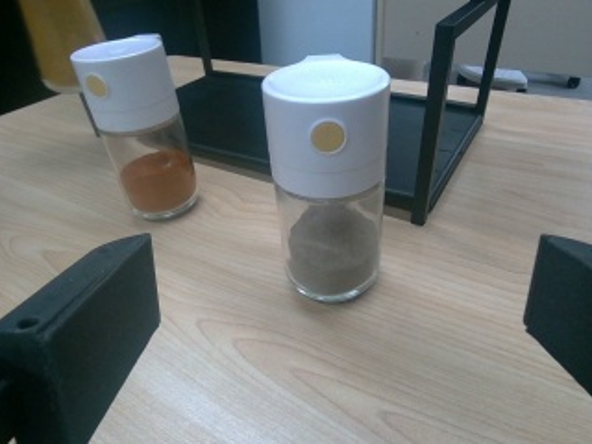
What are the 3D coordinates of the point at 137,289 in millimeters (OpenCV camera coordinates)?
(-33, 14, 86)

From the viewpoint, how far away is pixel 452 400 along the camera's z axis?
19.4 centimetres

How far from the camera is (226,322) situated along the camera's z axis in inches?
9.69

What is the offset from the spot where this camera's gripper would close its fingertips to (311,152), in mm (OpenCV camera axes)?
(-4, -38, 71)

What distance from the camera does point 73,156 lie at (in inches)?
18.20

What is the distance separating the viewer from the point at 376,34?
5.509ft

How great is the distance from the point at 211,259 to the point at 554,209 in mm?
269

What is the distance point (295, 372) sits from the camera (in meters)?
0.215

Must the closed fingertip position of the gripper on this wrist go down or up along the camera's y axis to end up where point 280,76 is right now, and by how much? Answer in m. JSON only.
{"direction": "up", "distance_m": 0.077}

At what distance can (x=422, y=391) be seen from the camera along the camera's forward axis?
0.199 m

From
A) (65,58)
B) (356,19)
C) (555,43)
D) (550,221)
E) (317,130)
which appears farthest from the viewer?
(356,19)

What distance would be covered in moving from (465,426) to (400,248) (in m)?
0.130

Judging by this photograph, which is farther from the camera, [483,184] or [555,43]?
[555,43]

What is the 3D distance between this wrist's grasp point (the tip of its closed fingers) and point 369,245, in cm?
11.8

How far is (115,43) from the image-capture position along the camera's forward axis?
11.41 inches

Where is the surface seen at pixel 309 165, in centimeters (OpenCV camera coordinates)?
(0.7, -2.6, 18.8)

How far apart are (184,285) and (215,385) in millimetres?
84

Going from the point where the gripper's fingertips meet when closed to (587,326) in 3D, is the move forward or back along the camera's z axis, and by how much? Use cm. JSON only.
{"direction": "back", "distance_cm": 3.5}

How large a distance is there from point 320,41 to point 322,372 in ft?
6.056

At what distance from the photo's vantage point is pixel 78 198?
1.231ft

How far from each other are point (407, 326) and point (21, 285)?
10.18 inches

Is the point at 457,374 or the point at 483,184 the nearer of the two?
the point at 457,374

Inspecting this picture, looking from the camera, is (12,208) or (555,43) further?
(555,43)

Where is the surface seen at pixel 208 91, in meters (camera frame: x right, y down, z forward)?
(-0.125, -0.186, 0.578)

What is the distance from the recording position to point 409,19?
1598 millimetres

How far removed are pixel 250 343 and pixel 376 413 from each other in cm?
8.0

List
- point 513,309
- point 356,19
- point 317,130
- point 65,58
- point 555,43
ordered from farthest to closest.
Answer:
point 356,19 > point 555,43 > point 65,58 > point 513,309 > point 317,130
